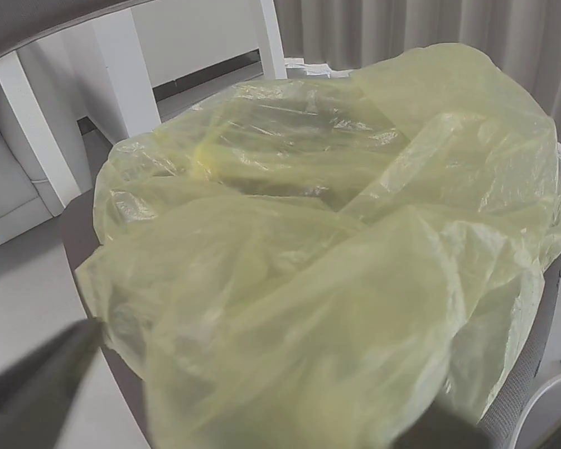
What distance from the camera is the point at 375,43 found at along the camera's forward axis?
133.2cm

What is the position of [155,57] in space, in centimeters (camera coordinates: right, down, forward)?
(-63.6, -90.5, 128.9)

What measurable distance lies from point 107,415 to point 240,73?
1813mm

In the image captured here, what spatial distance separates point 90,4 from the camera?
0.167 metres

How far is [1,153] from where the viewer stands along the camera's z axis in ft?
1.507

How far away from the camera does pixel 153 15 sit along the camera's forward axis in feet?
3.780

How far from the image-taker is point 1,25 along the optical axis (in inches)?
4.77

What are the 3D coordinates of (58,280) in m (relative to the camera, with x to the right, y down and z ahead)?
(-0.603, 0.185, 0.652)

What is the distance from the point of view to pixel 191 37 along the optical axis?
137.4 centimetres

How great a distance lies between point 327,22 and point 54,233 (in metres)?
1.695

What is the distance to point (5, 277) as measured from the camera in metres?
0.629

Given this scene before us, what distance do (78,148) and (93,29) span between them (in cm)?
32.9

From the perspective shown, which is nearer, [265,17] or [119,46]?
[265,17]

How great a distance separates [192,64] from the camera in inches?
58.30

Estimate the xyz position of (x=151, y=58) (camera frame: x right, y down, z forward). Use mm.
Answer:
(-650, -889, 1269)

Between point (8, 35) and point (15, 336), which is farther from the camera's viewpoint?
point (15, 336)

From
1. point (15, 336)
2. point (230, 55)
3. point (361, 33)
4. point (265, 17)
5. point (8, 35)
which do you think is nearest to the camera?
point (8, 35)

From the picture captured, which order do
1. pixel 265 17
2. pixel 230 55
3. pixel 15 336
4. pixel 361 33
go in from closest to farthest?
1. pixel 265 17
2. pixel 15 336
3. pixel 361 33
4. pixel 230 55

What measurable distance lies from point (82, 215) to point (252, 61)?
6.233ft

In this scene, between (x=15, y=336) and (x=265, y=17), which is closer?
(x=265, y=17)

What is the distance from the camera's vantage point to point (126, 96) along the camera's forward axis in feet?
2.321

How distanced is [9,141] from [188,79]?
125.8cm

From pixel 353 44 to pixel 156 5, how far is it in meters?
1.077
